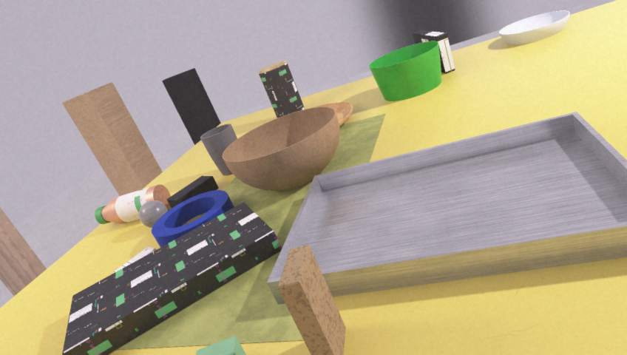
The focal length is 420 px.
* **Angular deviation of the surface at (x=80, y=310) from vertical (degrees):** 90
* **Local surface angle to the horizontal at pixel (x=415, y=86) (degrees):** 81
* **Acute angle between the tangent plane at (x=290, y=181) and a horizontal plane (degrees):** 48
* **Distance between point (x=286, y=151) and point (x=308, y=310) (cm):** 28.4
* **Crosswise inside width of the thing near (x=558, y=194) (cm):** 18.9
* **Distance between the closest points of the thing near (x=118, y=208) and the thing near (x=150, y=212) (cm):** 1.1
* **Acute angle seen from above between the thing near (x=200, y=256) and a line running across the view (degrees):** 27
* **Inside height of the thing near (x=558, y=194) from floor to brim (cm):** 2.0
